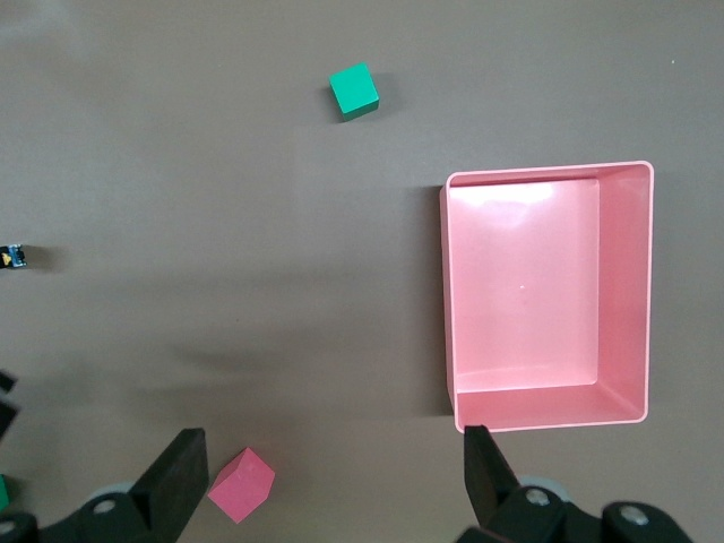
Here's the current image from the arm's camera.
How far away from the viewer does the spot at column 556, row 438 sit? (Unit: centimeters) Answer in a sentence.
The spot at column 556, row 438 lies at roughly 65.4 cm from the camera.
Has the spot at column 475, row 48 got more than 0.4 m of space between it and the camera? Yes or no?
yes
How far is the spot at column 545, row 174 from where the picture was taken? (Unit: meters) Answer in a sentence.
The spot at column 545, row 174 is at a depth of 0.548 m.
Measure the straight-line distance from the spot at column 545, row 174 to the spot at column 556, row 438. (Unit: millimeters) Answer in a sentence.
From the spot at column 545, row 174 to the spot at column 556, row 438 it is 392 mm.
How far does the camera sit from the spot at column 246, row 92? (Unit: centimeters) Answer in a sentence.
The spot at column 246, row 92 is at a depth of 58.6 cm.
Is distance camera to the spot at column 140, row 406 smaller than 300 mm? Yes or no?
no
